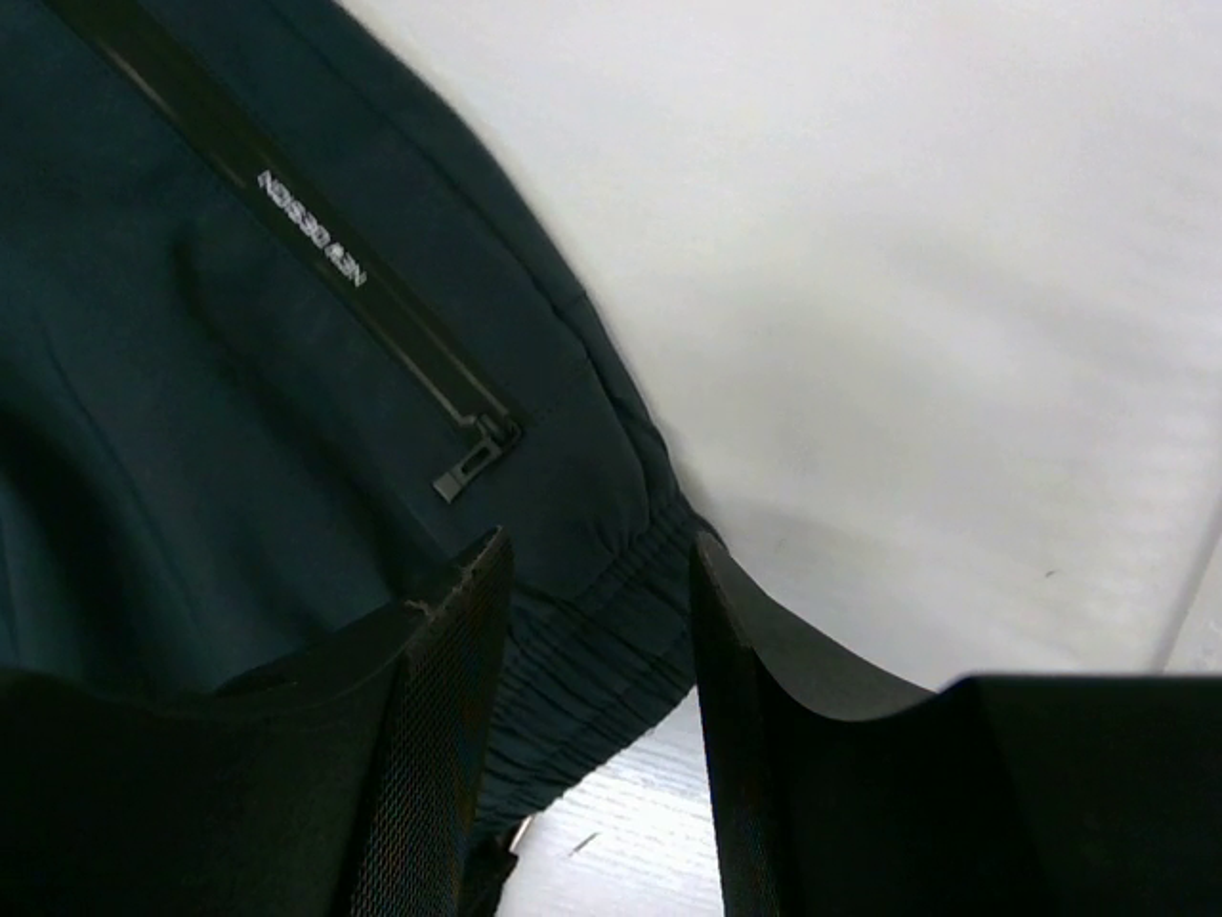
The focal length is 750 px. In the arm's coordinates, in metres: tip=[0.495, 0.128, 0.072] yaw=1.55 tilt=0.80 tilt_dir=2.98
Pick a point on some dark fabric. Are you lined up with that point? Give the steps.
Dark fabric: at (222, 459)
Where the gripper would land, going straight down: (584, 516)
Gap right in the image ~ -0.088 m
Gap up in the image ~ 0.014 m
Image right, in the arm's axes = (cos(yaw), sin(yaw)) = (cos(1.55), sin(1.55)) = (0.021, 1.000)
Image up, in the arm's axes = (-sin(yaw), cos(yaw)) = (-1.000, 0.021)
Move = gap right * image right + gap up * image up = -0.088 * (0.021, 1.000) + 0.014 * (-1.000, 0.021) = (-0.016, -0.088) m
New position = tip + move = (0.495, 0.128) + (-0.016, -0.088) = (0.479, 0.040) m
Length of the move = sqrt((-0.016)**2 + (-0.088)**2) = 0.089 m
Lined up (within 0.02 m)? 0.089 >= 0.02, so no
